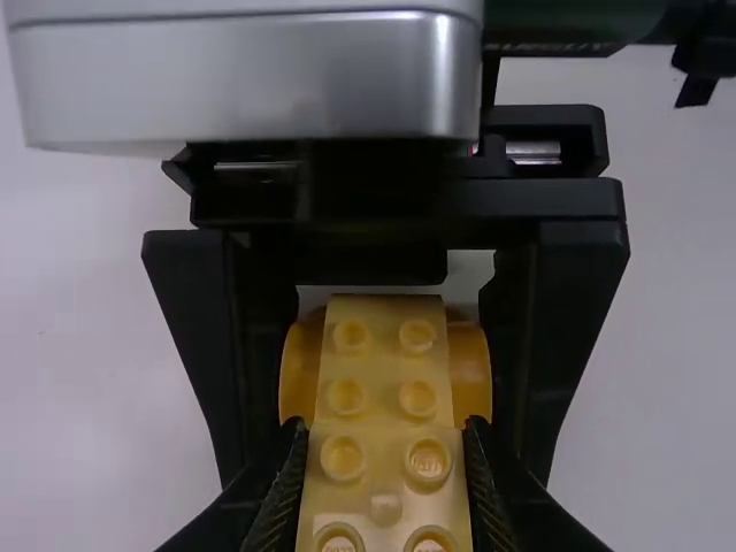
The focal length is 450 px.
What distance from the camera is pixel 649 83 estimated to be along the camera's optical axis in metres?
0.272

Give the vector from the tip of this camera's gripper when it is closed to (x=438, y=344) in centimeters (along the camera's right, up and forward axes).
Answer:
(1.4, 1.9, 1.4)

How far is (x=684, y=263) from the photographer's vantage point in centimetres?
18.3

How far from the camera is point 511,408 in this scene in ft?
0.319

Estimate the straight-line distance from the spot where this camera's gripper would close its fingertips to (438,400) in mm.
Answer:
16

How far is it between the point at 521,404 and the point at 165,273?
3.16 inches

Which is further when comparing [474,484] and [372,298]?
[372,298]

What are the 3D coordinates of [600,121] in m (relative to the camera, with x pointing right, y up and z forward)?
(0.049, 0.035, 0.098)

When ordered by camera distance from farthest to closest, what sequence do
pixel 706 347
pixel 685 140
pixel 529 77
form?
pixel 529 77
pixel 685 140
pixel 706 347

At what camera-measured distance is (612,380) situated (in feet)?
0.496

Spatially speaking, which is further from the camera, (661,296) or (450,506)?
(661,296)

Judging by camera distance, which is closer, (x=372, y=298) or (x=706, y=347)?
(x=372, y=298)

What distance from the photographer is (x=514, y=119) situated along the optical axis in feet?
0.320

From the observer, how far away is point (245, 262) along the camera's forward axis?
3.83 inches

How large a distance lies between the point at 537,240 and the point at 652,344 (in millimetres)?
103

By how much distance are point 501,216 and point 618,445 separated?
0.308ft

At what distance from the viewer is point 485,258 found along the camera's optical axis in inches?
7.11

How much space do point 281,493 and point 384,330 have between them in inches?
1.94

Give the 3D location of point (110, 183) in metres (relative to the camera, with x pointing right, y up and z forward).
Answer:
(-0.131, 0.048, 0.218)

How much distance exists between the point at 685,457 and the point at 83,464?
18.4 centimetres

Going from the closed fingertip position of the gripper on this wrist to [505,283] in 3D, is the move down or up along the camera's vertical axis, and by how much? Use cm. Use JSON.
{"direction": "up", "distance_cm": 3.4}

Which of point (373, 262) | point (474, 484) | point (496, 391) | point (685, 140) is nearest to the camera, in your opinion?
point (474, 484)

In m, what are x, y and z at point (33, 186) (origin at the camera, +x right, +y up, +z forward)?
(-0.169, 0.046, 0.218)

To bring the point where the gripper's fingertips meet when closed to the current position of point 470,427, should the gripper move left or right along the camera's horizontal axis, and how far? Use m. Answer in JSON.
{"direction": "right", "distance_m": 0.017}

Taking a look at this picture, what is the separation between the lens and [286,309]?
12.1 cm

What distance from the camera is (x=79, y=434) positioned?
0.464ft
